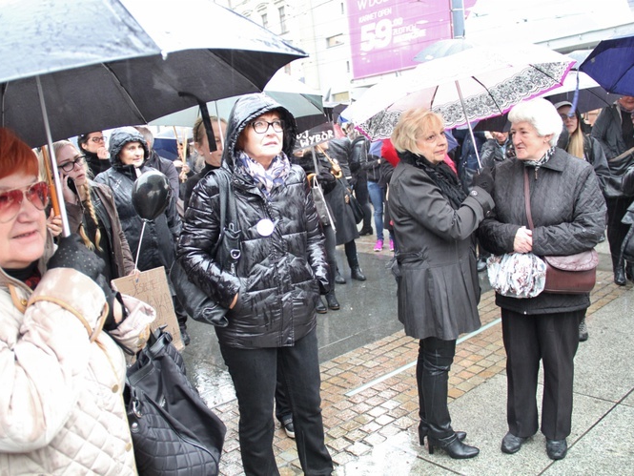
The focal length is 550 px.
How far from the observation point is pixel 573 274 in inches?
119

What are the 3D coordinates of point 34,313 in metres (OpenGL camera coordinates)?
(-0.75, -0.20, -1.43)

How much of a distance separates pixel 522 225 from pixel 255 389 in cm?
174

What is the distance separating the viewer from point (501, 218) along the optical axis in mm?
3275

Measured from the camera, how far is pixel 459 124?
164 inches

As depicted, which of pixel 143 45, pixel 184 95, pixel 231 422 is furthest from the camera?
pixel 231 422

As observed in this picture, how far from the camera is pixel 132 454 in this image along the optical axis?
63.9 inches

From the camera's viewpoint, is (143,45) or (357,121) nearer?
(143,45)

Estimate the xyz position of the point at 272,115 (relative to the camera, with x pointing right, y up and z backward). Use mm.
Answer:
(-226, 616, -2756)

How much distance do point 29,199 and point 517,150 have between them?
2.55 m

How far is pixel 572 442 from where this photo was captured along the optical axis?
3.34 metres

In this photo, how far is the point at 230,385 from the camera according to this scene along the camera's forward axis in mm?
4506

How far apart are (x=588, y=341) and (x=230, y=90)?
155 inches

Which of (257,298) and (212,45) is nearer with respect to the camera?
(212,45)

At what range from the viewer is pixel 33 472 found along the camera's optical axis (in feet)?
4.65

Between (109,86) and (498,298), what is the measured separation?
244 cm

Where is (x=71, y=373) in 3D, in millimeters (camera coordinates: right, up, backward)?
(-645, -356, -1428)

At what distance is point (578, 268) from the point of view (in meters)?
3.00

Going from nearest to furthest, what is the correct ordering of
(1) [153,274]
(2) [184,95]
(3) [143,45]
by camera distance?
(3) [143,45], (2) [184,95], (1) [153,274]

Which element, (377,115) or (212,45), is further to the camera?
(377,115)

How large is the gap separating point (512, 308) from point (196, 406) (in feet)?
6.57

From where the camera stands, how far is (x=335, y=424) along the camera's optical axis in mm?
3734

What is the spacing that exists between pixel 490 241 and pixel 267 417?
1.61 m
